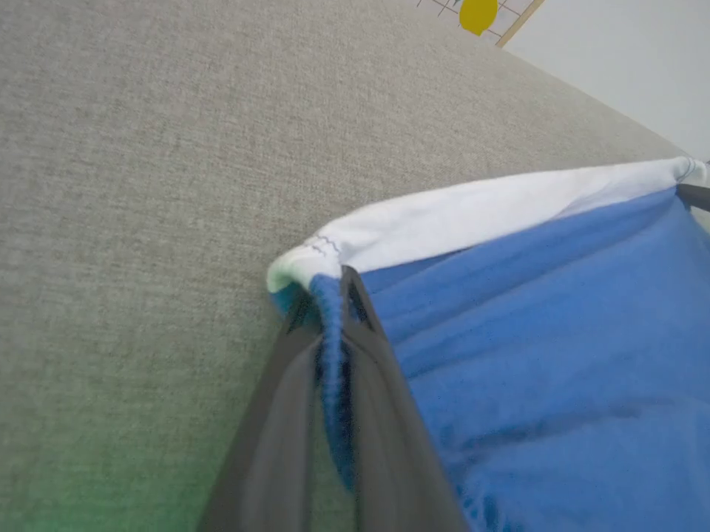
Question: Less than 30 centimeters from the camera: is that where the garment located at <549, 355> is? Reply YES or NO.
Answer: YES

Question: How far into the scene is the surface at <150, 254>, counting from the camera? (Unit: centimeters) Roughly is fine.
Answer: roughly 9 centimeters

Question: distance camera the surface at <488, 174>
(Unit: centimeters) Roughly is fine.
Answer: roughly 18 centimeters

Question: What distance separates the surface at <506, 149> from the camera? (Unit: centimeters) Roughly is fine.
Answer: roughly 20 centimeters

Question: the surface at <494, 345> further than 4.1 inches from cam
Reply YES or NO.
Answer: YES

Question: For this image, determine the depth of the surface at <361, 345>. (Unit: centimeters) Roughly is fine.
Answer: roughly 8 centimeters

